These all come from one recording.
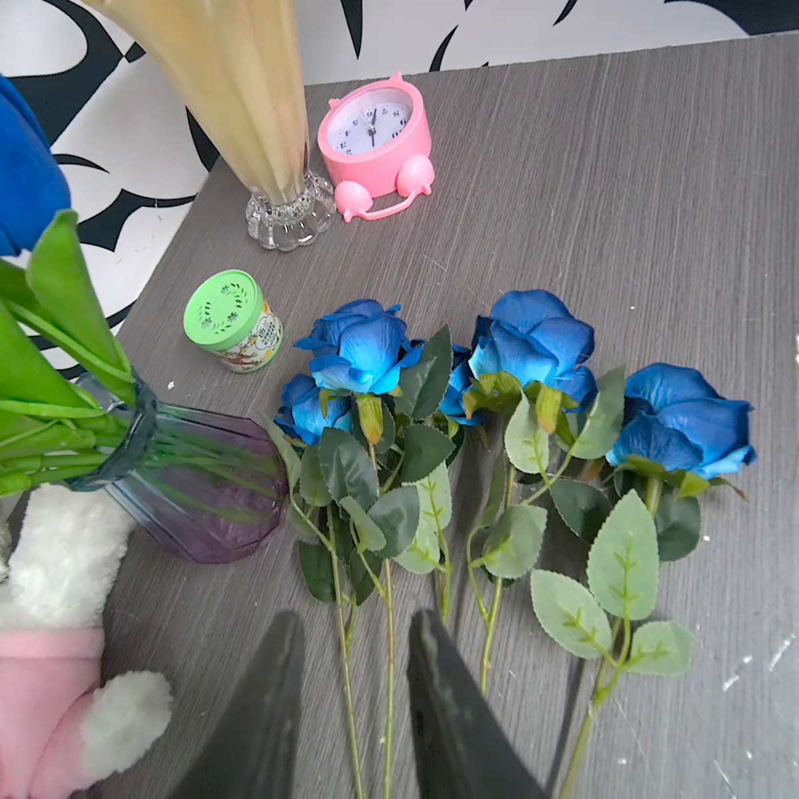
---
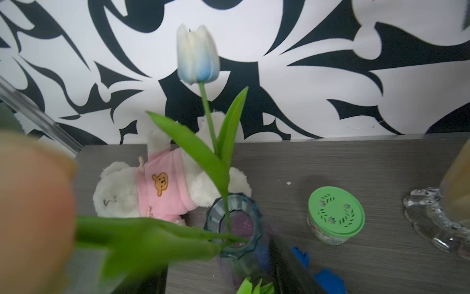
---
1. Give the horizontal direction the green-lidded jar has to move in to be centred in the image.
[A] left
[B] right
[A]
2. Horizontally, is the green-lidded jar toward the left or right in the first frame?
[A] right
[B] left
[B]
